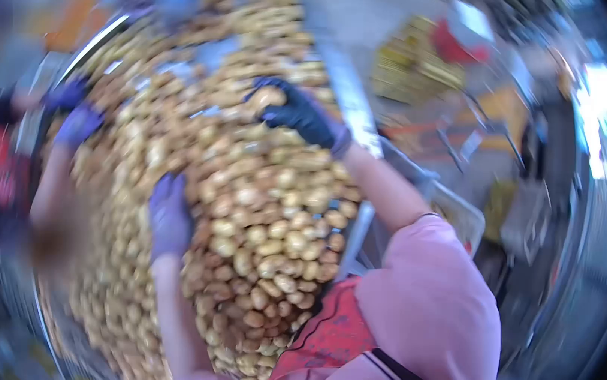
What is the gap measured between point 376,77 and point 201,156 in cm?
126.2

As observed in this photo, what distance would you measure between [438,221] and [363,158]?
150 mm

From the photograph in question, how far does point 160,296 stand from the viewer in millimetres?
282

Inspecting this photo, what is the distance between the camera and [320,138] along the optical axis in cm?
32.9

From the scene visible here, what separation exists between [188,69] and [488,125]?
1.101 metres

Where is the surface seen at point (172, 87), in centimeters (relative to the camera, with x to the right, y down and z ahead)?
(-29.4, -23.0, 42.3)

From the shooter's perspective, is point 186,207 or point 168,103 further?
point 168,103

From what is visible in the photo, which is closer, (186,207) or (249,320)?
(186,207)

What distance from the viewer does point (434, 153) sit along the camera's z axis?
1.266 metres

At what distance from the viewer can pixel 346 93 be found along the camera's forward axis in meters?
0.477

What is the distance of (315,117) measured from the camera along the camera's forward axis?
30.5cm

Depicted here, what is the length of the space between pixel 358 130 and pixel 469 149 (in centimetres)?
60.9

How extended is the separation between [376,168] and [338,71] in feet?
0.897

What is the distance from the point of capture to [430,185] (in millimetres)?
769

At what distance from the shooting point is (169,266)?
0.977 ft

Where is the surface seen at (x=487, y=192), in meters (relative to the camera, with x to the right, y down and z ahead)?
(1.664, 0.043, 1.607)

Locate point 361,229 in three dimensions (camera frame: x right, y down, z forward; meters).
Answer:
(0.129, 0.088, 0.503)

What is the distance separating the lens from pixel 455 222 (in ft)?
3.536

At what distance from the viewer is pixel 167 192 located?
0.344 metres

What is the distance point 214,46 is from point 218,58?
0.042m
